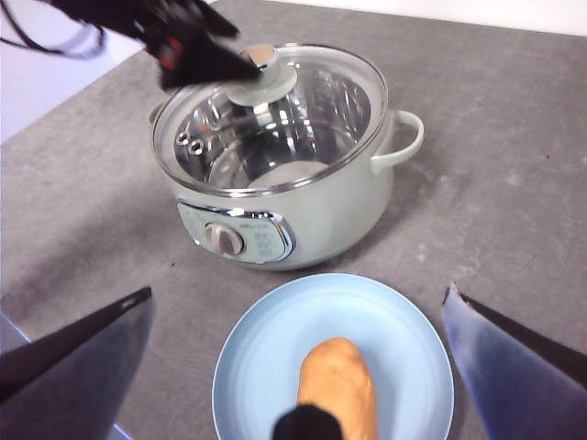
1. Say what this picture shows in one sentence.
The picture shows a lidded electric pot and a light blue plate with an orange-brown item on it, all on a grey surface.
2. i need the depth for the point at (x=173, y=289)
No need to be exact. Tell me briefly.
From the lens, the point at (x=173, y=289) is about 47 cm away.
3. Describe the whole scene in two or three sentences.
A pale electric cooking pot with a clear glass lid stands on a grey surface, with a light blue plate in front of it holding an orange-brown, rounded item. Dark gripper parts show at the lower edges, and a blurry dark object reaches in near the lid from the upper left.
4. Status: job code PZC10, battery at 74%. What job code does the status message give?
The job code is PZC10.
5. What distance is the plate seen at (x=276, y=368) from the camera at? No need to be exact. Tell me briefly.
Measured from the camera, the plate seen at (x=276, y=368) is 38 cm away.
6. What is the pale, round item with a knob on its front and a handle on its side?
An electric cooking pot
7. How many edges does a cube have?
A cube has 12 edges.
